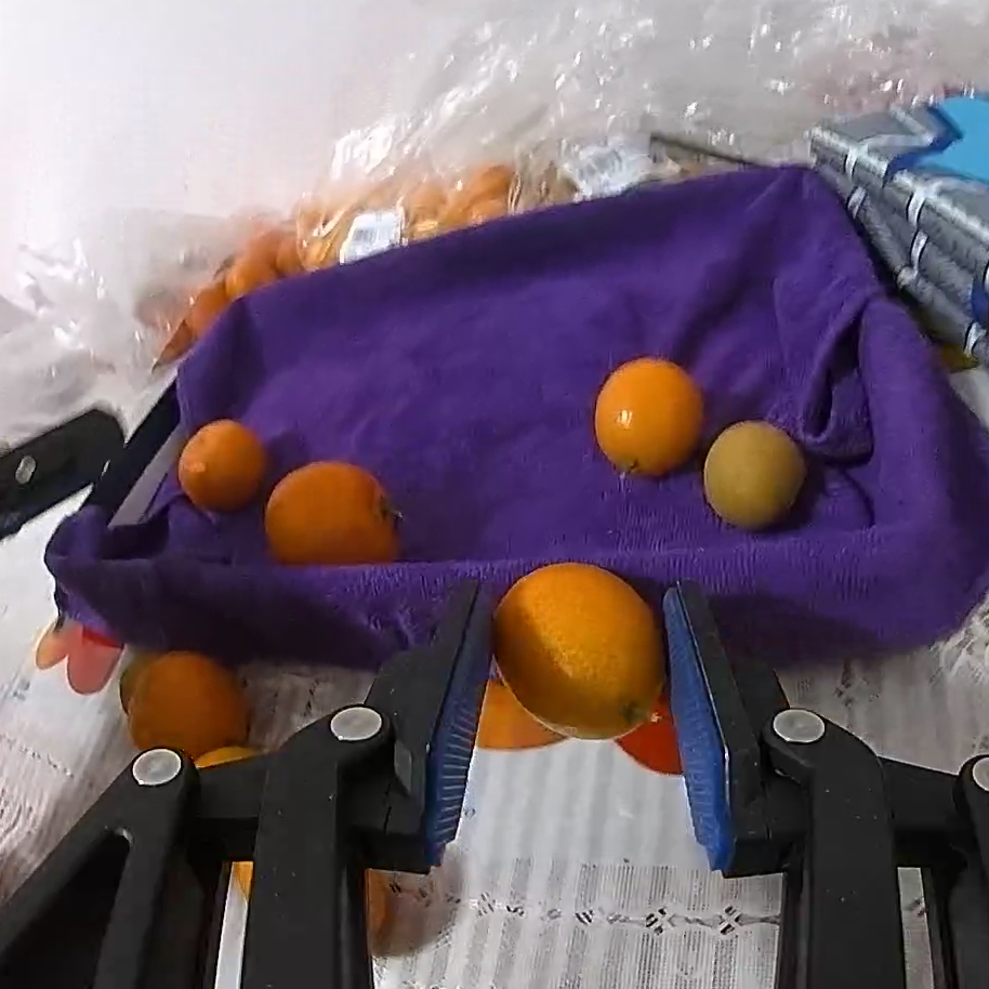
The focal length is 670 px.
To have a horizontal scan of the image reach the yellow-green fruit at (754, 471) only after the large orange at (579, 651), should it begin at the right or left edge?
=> Left
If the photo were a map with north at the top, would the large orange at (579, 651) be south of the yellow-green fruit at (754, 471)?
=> Yes
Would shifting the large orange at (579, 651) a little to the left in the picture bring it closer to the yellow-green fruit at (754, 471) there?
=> No
